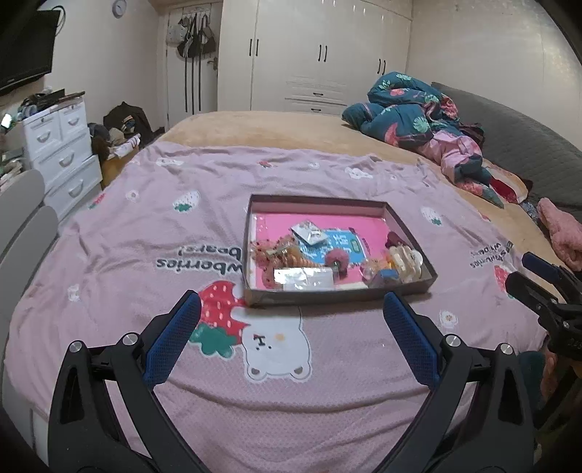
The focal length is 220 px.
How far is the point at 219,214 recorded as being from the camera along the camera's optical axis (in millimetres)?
408

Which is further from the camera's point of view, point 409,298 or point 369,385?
point 409,298

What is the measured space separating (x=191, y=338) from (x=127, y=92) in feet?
8.921

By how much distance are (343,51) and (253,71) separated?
1114 mm

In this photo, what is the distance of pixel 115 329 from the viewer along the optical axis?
8.08 inches

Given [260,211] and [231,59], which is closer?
[260,211]

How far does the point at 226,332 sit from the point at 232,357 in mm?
35

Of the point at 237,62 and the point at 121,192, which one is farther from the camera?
the point at 237,62

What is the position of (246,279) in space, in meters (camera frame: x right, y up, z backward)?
(-0.057, -0.061, -0.278)

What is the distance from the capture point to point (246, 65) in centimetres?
198.7

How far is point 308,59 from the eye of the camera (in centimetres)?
203.0

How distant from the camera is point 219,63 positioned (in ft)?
6.263

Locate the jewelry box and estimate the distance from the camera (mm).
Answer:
(407, 287), 299 mm

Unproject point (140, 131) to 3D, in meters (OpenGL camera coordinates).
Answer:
(-1.403, 0.935, -1.597)

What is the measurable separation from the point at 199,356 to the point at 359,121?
1509mm

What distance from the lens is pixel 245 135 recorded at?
3.044ft

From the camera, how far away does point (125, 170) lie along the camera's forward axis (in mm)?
530

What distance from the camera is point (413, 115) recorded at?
1.023 metres
